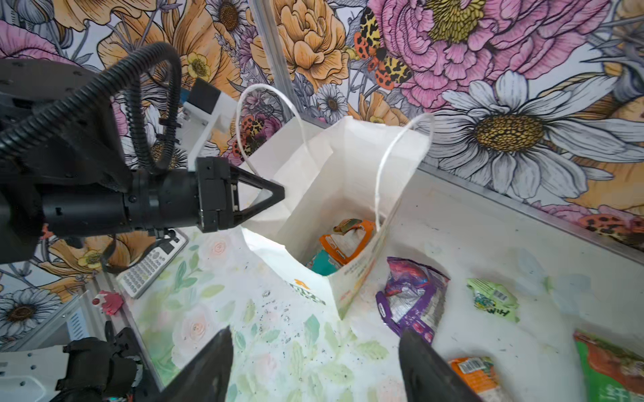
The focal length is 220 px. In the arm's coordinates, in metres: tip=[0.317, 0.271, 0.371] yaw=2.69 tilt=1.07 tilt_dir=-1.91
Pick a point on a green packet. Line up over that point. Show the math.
Green packet: at (495, 300)
Spot straight below the gripper: (355, 367)
Offset right in the image ≈ 0.225 m
Offset up in the image ≈ 0.076 m
Image right, in the arm's axes = (cos(yaw), sin(yaw)) = (cos(2.69), sin(2.69)) = (-0.900, 0.436)
Image up, in the arm's axes = (-sin(yaw), cos(yaw)) = (-0.436, -0.900)
Move = offset right · image right + offset up · image up = 0.225 · (-0.900, 0.436) + 0.076 · (-0.436, -0.900) = (-0.236, 0.030) m
Target = tip + move = (0.317, 0.271) + (-0.236, 0.030) = (0.081, 0.301) m
Length of the move = √((-0.236)² + 0.030²) = 0.238 m
Lined up before the move (within 0.02 m)? 0.238 ≥ 0.02, so no
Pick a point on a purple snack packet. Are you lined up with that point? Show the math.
Purple snack packet: at (410, 302)
Spot straight below the gripper: (355, 367)
Offset right in the image ≈ 0.101 m
Offset up in the image ≈ 0.082 m
Image right, in the arm's axes = (cos(yaw), sin(yaw)) = (cos(2.69), sin(2.69)) = (-0.900, 0.436)
Image up, in the arm's axes = (-sin(yaw), cos(yaw)) = (-0.436, -0.900)
Move = offset right · image right + offset up · image up = 0.101 · (-0.900, 0.436) + 0.082 · (-0.436, -0.900) = (-0.127, -0.030) m
Target = tip + move = (0.317, 0.271) + (-0.127, -0.030) = (0.190, 0.241) m
Length of the move = √((-0.127)² + (-0.030)²) = 0.130 m
Lined up (within 0.02 m)? 0.130 ≥ 0.02, so no
